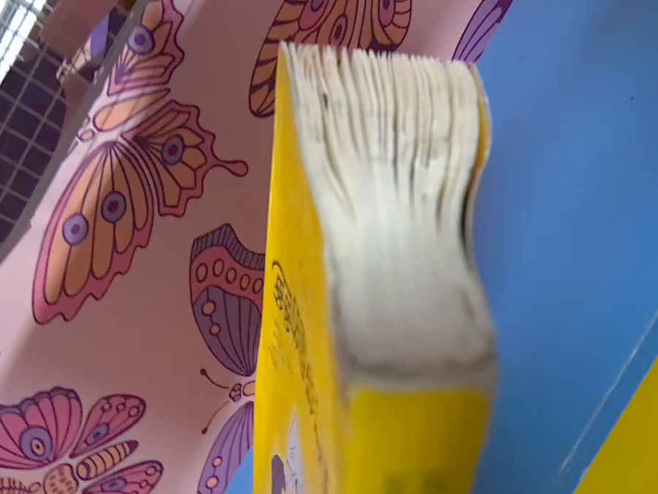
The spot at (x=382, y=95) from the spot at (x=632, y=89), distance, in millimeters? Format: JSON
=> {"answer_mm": 187}
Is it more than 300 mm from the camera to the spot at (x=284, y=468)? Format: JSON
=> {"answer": false}
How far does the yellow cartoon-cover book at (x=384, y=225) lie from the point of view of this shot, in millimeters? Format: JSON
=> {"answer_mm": 58}
